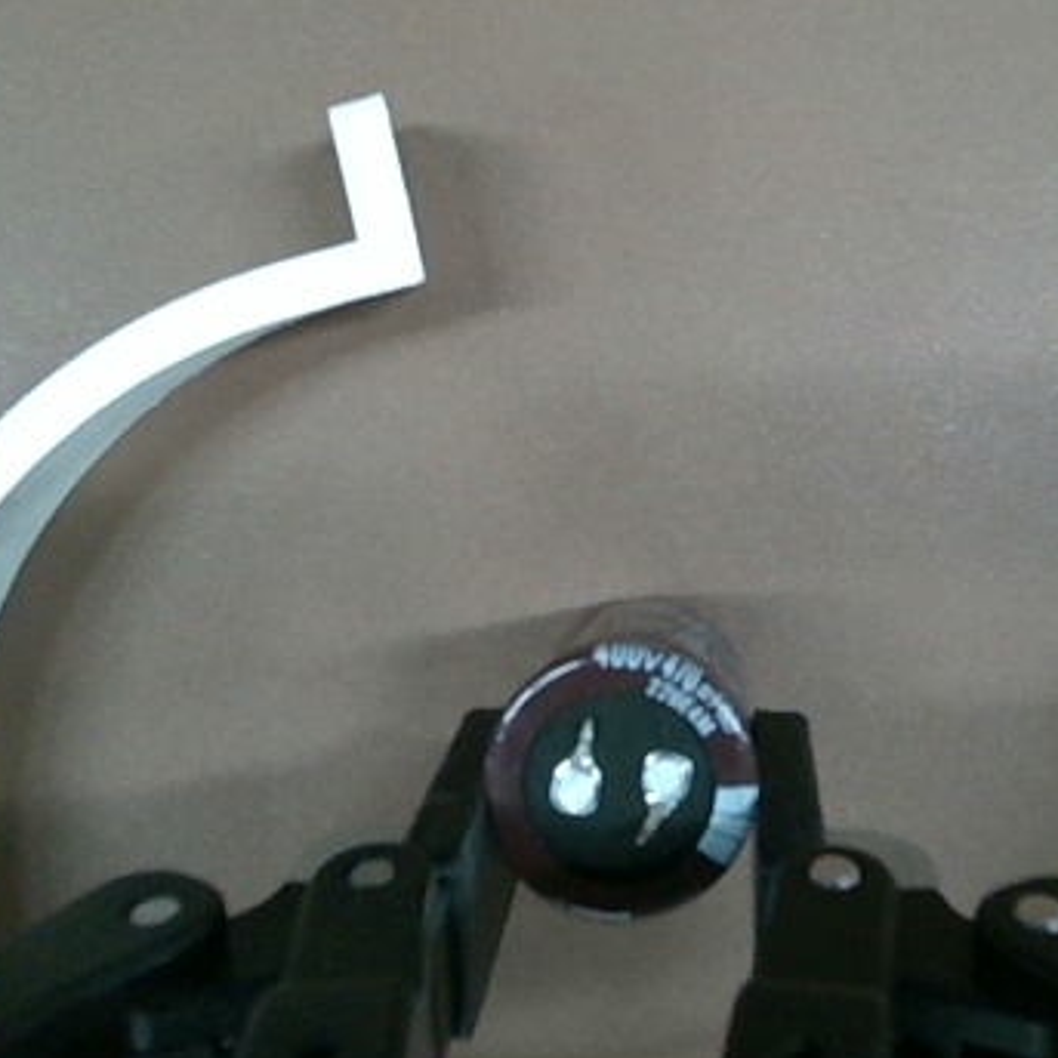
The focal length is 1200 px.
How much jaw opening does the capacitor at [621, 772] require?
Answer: approximately 0.029 m
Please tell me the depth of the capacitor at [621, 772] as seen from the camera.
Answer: approximately 0.126 m
